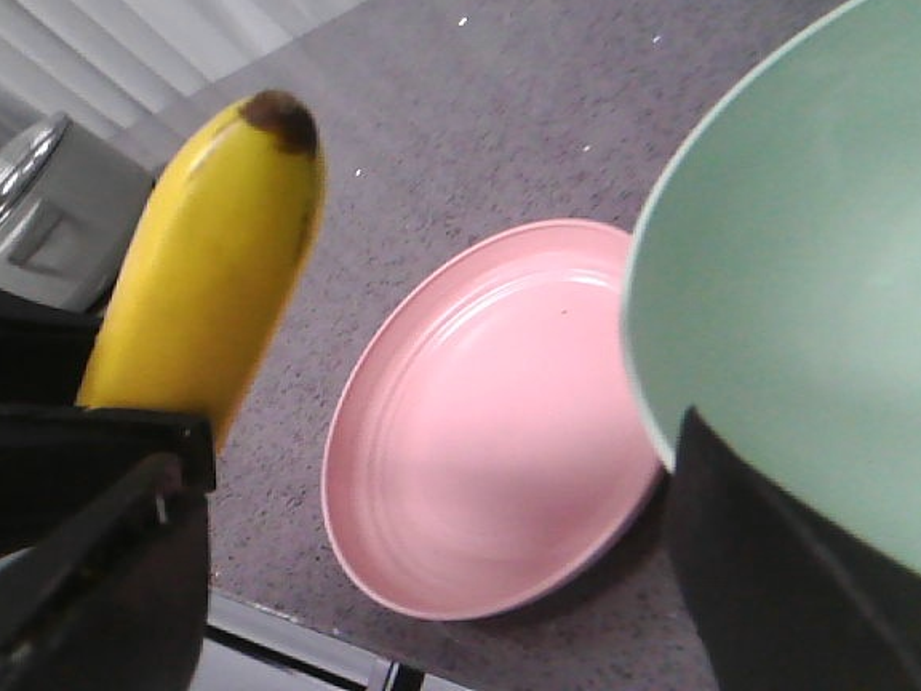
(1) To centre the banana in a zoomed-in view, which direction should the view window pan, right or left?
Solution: left
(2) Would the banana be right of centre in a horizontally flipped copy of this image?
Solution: yes
